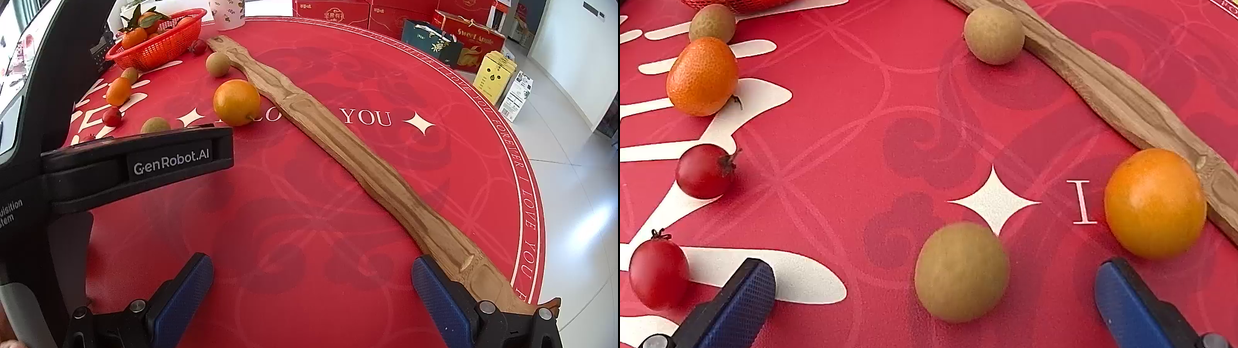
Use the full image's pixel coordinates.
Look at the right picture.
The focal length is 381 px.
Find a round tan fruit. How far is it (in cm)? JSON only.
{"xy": [962, 273], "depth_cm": 9.0}
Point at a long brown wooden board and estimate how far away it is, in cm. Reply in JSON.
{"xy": [1123, 104], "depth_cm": 14.6}
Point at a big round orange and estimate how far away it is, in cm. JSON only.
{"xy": [1155, 203], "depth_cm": 9.4}
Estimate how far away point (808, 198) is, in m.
0.131
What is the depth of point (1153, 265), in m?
0.113
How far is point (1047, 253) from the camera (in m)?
0.118
